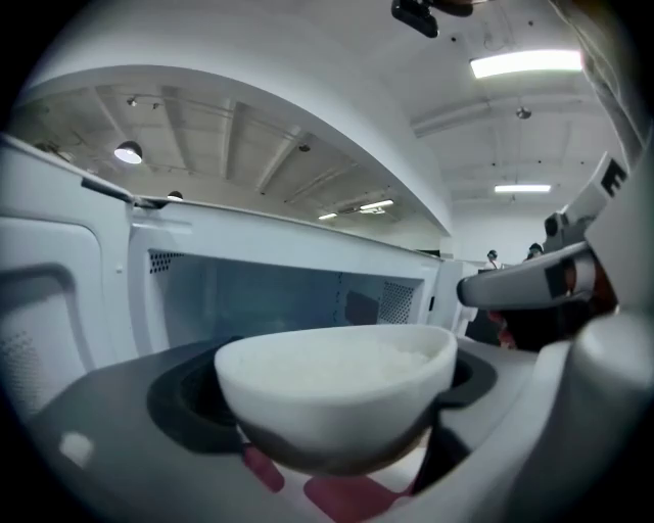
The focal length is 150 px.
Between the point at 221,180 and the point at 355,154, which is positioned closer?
the point at 355,154

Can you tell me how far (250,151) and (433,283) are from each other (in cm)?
494.8

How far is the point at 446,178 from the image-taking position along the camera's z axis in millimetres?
2986

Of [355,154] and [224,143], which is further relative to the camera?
[224,143]

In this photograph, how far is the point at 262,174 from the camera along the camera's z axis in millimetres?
4540

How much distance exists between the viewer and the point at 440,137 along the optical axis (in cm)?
204.4

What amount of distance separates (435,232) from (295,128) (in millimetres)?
4682

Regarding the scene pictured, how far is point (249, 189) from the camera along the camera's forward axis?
5.32m

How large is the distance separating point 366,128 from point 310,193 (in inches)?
165.63

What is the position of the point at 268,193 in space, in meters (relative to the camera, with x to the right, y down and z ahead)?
(-2.494, -2.747, 5.725)

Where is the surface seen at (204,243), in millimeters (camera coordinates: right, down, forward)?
(-85, -12, 88)

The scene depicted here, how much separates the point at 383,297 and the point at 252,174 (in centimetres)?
589.8

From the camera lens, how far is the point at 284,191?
17.965 ft

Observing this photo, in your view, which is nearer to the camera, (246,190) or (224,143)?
(224,143)

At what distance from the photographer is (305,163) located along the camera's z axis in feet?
12.29

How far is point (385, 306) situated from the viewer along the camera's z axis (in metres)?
0.24

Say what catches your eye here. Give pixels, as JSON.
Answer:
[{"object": "bowl", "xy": [336, 393]}]

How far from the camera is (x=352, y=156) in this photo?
4.842 feet
